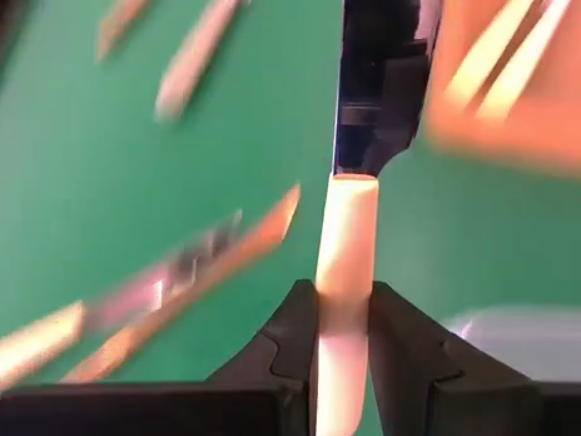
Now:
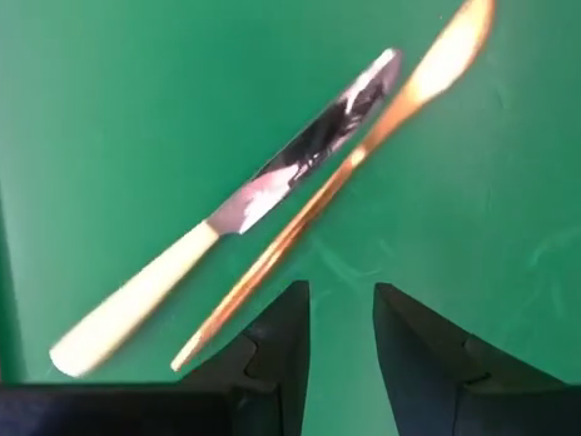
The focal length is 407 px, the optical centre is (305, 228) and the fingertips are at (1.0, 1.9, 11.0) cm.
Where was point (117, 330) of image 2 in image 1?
out of view
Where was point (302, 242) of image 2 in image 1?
[146, 347]
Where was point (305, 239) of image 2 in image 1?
[149, 345]
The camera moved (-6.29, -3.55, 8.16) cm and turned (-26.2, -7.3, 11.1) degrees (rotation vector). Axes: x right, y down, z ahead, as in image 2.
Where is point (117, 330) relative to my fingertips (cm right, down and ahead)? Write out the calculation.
In image 1: out of view, so can't triangulate
Depth by eye ≈ 20.1 cm
Right of the camera = (x − centre x) × depth / focal length = (117 − 305) × 20.1 / 407 = -9.3 cm
Down from the camera = (y − centre y) × depth / focal length = (330 − 228) × 20.1 / 407 = 5.0 cm
From the fingertips = (right, down, depth) − fingertips = (-9.3, 5.0, 20.1) − (1.0, 1.9, 11.0) = (-10.3, 3.1, 9.1) cm
Would the fingertips close on that exact spot? no
